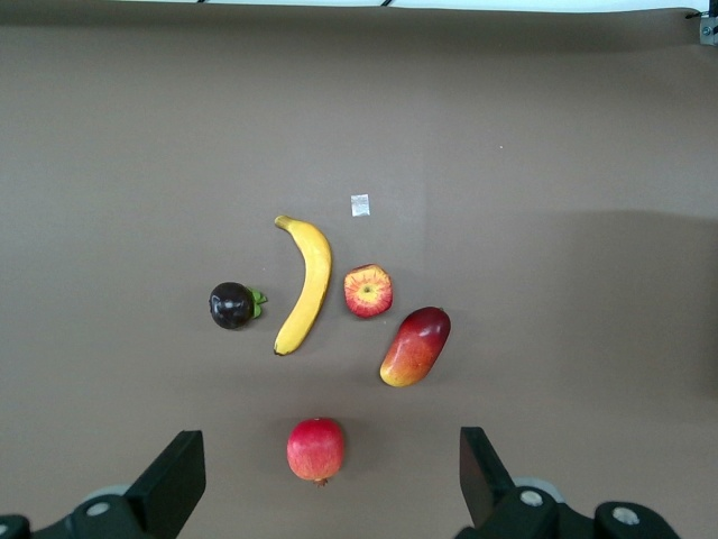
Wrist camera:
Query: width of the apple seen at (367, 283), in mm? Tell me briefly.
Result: The width of the apple seen at (367, 283) is 60 mm.
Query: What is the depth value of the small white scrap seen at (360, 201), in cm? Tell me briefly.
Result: The small white scrap seen at (360, 201) lies at roughly 61.2 cm from the camera.
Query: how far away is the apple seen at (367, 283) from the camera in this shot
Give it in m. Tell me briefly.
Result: The z-distance from the camera to the apple seen at (367, 283) is 0.555 m.
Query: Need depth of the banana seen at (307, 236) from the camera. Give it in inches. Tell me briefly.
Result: The banana seen at (307, 236) is at a depth of 23.1 in.
